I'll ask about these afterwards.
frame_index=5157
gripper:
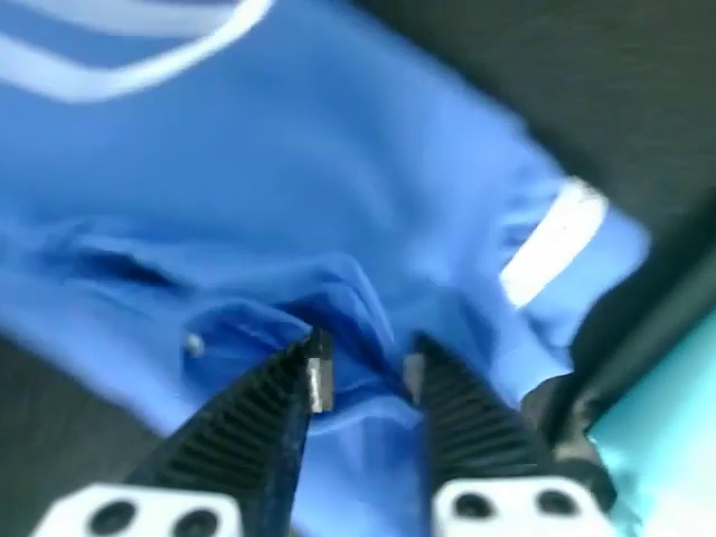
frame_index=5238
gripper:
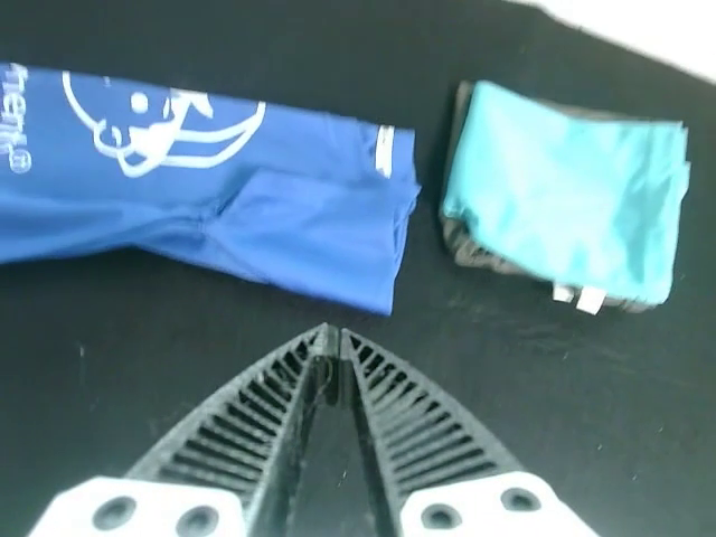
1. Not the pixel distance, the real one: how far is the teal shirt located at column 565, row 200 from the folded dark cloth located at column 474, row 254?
7.6 cm
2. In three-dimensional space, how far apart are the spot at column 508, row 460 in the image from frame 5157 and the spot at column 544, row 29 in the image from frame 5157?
11.5 cm
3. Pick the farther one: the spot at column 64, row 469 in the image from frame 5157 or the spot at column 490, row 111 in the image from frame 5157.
the spot at column 64, row 469 in the image from frame 5157
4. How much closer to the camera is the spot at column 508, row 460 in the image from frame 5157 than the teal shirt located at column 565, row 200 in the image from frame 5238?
27.7 cm
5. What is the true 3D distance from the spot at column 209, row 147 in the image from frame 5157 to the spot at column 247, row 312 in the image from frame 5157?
4.4 cm
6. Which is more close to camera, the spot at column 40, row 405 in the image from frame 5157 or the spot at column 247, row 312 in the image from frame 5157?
the spot at column 247, row 312 in the image from frame 5157
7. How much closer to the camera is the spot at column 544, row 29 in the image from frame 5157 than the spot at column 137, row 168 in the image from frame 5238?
20.8 cm
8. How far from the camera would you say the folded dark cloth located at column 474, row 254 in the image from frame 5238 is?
35.9 cm
